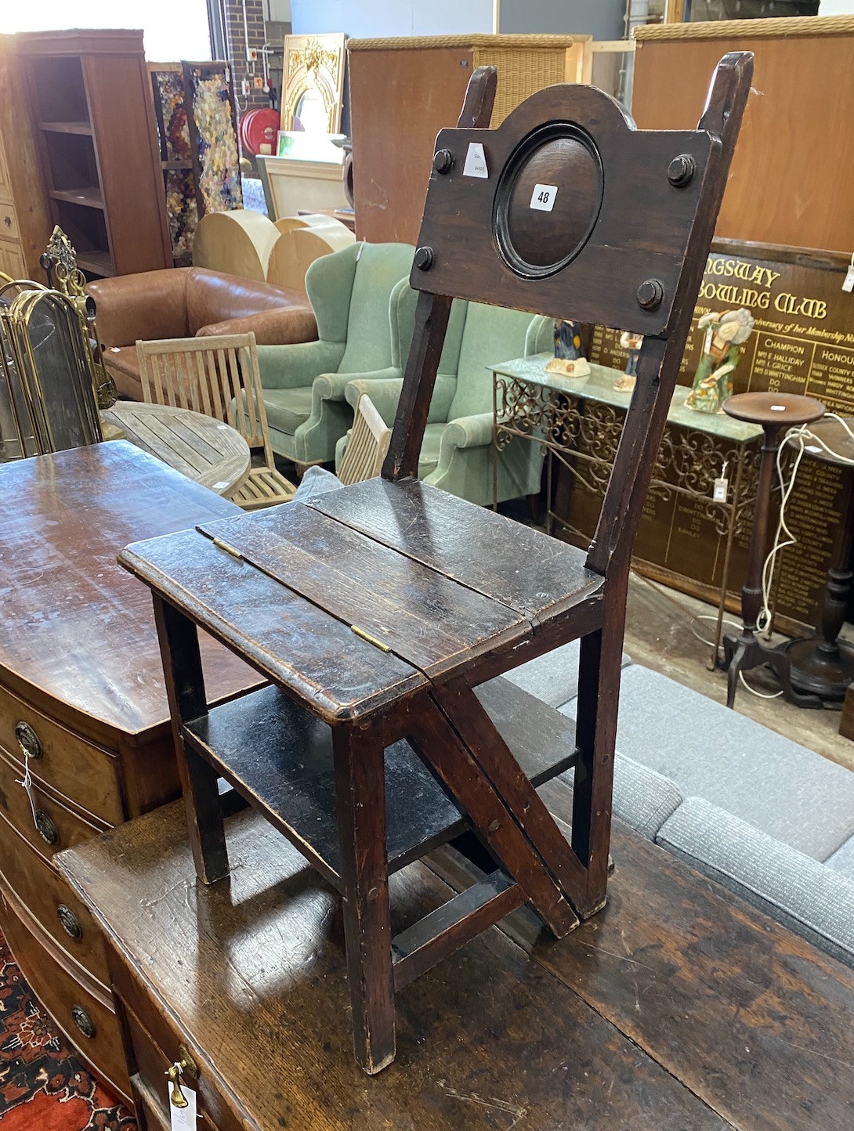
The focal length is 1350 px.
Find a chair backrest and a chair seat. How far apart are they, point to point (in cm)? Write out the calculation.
Chair backrest: pixel (573, 247), depth: about 137.5 cm
Chair seat: pixel (381, 583), depth: about 139.3 cm
Offset in the image plane: about 39.6 cm
Depth offset = 139.3 - 137.5 = 1.8 cm
Distance = sqrt(offset in the image plane^2 + depth offset^2) = sqrt(39.6^2 + 1.8^2) = 39.6 cm
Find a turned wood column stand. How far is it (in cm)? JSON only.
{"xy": [757, 551], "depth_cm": 303.0}
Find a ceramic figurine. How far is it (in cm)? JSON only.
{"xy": [718, 358], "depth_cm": 323.5}
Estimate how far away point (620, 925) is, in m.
1.525
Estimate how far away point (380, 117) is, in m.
4.426
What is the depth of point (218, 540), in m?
1.473
